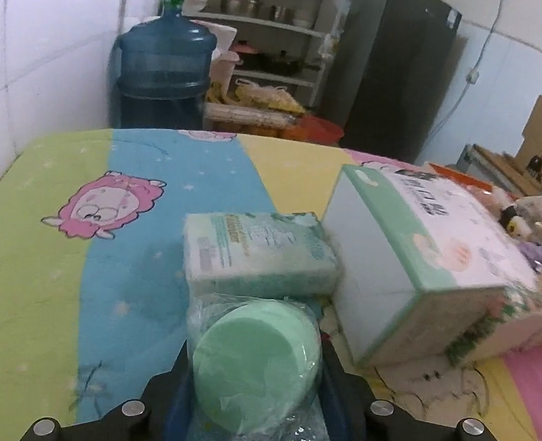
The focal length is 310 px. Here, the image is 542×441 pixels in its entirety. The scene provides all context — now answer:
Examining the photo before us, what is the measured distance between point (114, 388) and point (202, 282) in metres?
0.063

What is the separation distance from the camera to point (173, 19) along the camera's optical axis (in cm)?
68.5

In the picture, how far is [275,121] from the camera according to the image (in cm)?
92.2

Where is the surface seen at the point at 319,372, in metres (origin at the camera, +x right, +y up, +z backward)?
(0.017, -0.051, -0.096)

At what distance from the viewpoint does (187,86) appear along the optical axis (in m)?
0.793

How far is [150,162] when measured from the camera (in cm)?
25.3

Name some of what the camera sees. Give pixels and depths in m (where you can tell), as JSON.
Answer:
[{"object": "rectangular green sponge pack", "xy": [262, 256], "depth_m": 0.149}, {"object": "tissue box", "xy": [418, 266], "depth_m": 0.114}, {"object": "striped cartoon cloth", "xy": [15, 301], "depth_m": 0.124}, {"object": "blue water jug", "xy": [166, 64]}]

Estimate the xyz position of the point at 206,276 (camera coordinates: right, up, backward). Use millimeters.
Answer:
(-28, -24, -134)

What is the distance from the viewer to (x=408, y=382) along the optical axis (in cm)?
13.9

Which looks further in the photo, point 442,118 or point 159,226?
point 442,118

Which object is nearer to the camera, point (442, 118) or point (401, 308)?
point (401, 308)

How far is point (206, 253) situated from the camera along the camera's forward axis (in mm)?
146

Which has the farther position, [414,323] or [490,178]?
[490,178]

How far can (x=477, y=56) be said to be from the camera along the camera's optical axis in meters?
1.569

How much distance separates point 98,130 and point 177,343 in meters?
0.264

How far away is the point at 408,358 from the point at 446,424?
4.6 centimetres

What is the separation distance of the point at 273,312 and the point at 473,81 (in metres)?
2.302

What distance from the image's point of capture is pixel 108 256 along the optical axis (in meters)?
0.165
